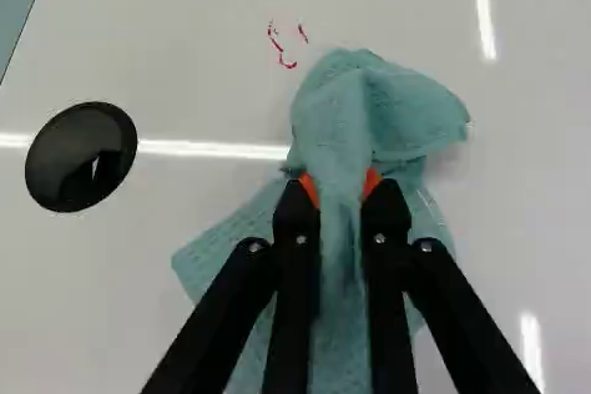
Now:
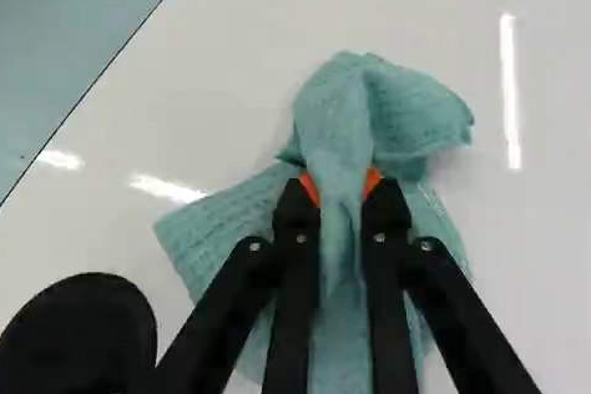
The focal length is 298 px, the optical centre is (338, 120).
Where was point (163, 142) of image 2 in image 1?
[104, 18]
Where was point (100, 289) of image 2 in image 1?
[86, 110]
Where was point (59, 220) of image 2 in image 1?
[43, 80]
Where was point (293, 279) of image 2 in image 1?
on the gripper
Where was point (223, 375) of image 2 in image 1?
on the gripper
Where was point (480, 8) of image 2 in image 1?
out of view
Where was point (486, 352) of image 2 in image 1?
on the gripper
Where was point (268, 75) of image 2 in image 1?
out of view
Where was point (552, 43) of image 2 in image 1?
out of view
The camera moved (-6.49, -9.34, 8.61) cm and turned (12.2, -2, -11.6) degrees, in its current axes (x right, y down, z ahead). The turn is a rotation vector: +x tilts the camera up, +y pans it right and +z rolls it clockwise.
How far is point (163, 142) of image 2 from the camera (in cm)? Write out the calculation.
Same point in image 1: (104, 18)
Lens distortion: small
With the camera's turn undone = (104, 18) rotated by (-12.2, 2, 11.6) degrees = (151, 47)
Parallax in y = 47 - 142 = -95 px
Pixels from centre = 47 - 120 = -73 px
Depth = (focal length * move down - pixels from centre * move ahead) / parallax = (298 * (-9.34) - (-73) * 8.61) / (-95) = (-2783.32 - (-628.53)) / (-95) = -2154.79 / (-95) = 22.7 cm
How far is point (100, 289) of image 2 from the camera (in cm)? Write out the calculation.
Same point in image 1: (86, 110)
Lens distortion: small
With the camera's turn undone = (86, 110) rotated by (-12.2, 2, 11.6) degrees = (104, 125)
Parallax in y = 125 - 289 = -164 px
Pixels from centre = 125 - 120 = 5 px
Depth = (focal length * move down - pixels from centre * move ahead) / parallax = (298 * (-9.34) - 5 * 8.61) / (-164) = (-2783.32 - 43.05) / (-164) = -2826.37 / (-164) = 17.2 cm
